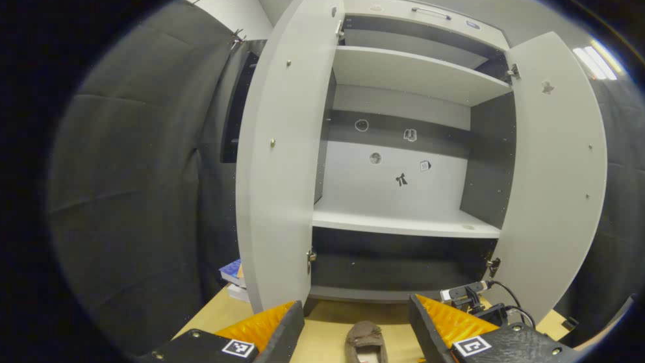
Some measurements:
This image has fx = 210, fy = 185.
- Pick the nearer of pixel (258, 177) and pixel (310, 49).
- pixel (258, 177)
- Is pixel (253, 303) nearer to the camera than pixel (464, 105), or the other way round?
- pixel (253, 303)
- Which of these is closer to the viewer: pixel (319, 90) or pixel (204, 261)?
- pixel (319, 90)
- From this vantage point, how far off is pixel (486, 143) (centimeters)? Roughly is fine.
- about 49 cm
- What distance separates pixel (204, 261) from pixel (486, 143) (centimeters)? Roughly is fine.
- about 145 cm
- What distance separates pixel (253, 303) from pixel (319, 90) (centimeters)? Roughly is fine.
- about 37 cm
